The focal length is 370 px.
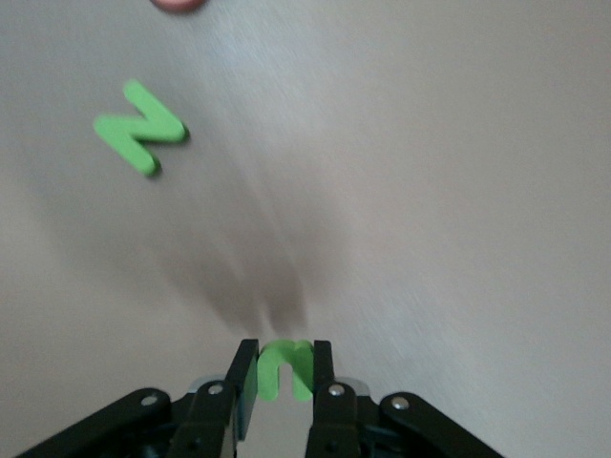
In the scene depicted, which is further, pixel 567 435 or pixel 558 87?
pixel 567 435

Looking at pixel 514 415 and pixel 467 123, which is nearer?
pixel 467 123

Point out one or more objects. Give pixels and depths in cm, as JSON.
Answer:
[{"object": "green letter", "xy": [270, 368], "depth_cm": 14.6}]

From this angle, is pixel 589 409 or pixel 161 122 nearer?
pixel 161 122

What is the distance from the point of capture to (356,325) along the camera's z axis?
0.615ft

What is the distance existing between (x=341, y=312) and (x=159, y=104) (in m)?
0.129

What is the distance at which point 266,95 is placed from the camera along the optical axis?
0.562ft

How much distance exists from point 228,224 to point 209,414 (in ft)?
0.310

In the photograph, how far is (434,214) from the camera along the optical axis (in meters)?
0.182

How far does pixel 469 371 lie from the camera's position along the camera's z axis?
0.194 m

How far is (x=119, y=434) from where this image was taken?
0.314ft

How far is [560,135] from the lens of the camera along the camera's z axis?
18.0 cm

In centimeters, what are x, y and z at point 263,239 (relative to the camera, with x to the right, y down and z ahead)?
(-2.2, 0.3, 17.9)

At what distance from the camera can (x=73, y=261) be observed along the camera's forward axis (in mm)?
176

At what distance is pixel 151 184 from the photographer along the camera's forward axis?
0.174 meters

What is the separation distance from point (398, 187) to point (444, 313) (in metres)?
0.069

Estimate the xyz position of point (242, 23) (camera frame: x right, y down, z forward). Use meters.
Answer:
(-0.030, -0.095, 0.167)

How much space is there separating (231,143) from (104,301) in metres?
0.099
